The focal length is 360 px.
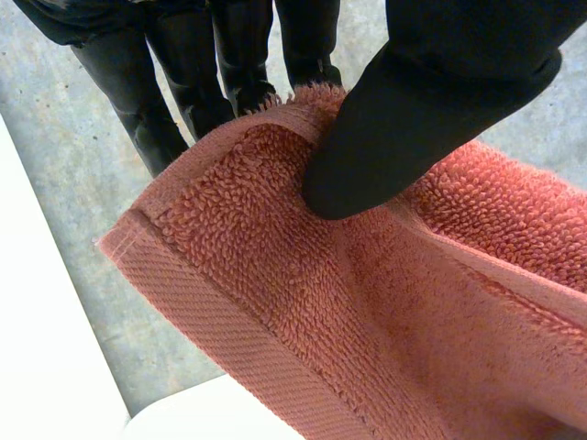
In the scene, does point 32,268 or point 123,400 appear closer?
point 32,268

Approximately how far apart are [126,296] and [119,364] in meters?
0.12

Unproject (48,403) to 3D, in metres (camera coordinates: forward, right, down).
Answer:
(0.461, -0.318, 0.234)

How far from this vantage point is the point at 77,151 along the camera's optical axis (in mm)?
602

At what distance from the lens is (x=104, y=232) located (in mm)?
617

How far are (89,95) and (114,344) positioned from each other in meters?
0.43

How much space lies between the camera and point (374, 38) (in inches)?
24.87

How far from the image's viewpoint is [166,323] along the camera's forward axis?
640 millimetres

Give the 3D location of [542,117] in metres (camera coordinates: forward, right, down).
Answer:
(0.674, 0.469, -0.199)

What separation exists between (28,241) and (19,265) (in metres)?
0.05

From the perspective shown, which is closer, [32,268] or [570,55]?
[32,268]

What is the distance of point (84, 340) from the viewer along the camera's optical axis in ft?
1.91

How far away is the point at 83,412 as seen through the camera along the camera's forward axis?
20.41 inches

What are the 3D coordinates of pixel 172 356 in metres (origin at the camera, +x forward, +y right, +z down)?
(0.645, -0.218, 0.240)

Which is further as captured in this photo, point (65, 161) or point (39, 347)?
point (65, 161)

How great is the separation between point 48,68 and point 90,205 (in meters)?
0.23

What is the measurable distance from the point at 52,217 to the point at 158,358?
30.5 centimetres

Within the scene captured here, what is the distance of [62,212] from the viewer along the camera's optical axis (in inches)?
23.92

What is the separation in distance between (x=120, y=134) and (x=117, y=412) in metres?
0.47

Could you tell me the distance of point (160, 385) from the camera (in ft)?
2.12

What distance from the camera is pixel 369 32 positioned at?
0.63 meters
